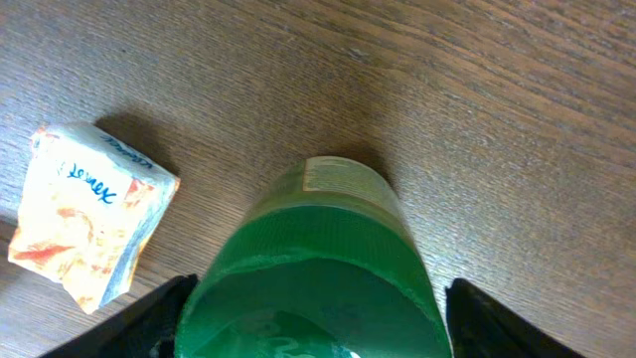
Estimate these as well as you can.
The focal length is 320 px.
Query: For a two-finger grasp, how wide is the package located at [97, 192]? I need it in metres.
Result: approx. 0.056 metres
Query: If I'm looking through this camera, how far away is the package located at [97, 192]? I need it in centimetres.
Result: approx. 13.2 centimetres
